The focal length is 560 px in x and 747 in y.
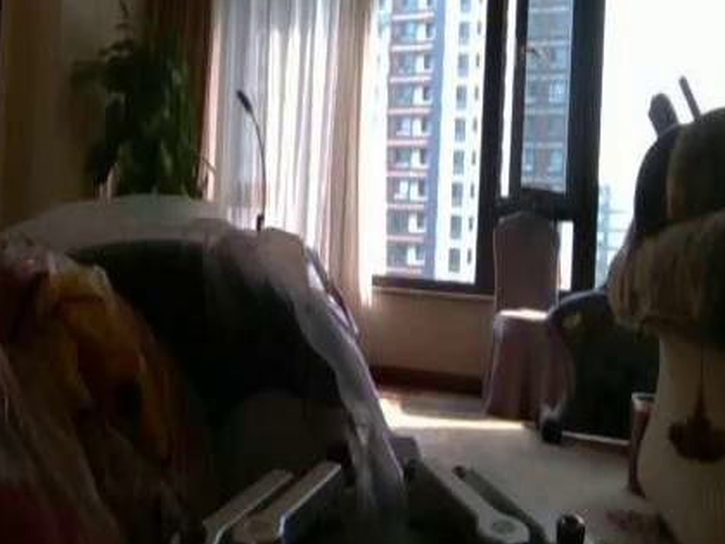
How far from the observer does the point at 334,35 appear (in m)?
3.799

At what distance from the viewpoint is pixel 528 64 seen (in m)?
3.467

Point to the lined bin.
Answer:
(172, 347)

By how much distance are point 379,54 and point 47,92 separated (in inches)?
83.69

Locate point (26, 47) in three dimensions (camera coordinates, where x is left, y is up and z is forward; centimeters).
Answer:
(199.8, 100.0, 322.1)

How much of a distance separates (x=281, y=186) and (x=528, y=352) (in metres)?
1.849

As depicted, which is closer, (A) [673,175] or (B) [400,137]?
(A) [673,175]

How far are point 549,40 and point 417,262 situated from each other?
1340mm

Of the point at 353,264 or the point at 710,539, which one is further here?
the point at 353,264

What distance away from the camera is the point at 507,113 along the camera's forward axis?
12.211 ft

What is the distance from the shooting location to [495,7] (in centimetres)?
376.8

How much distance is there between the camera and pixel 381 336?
3.685m

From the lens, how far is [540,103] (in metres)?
3.641

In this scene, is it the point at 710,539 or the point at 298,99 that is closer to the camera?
the point at 710,539

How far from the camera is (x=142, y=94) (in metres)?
3.243

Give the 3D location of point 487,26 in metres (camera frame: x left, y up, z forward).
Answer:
(-0.820, 1.220, 3.778)

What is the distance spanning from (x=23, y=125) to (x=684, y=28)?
3991 mm

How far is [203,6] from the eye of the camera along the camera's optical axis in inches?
154.98
